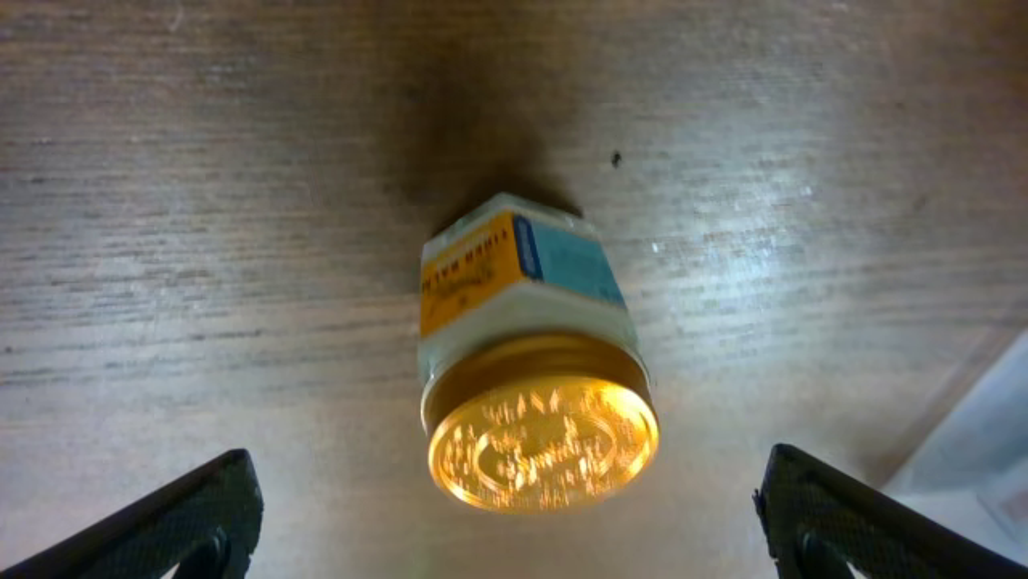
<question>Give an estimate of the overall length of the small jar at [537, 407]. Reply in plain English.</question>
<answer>In the real world, the longest dimension of the small jar at [537, 407] is about 62 millimetres.</answer>
